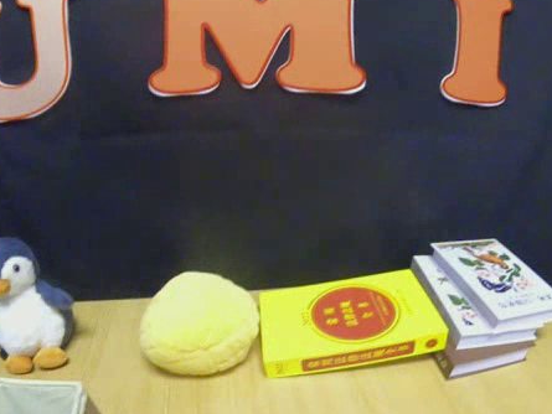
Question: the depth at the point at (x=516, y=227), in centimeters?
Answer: 79.9 centimeters

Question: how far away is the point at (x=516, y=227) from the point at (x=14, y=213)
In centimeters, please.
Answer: 108.9 centimeters

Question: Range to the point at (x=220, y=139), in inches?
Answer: 27.5 inches

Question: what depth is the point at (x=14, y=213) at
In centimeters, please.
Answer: 73.2 centimeters

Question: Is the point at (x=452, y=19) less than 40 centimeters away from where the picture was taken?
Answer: No

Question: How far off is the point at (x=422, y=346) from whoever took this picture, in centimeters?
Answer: 51.2 centimeters

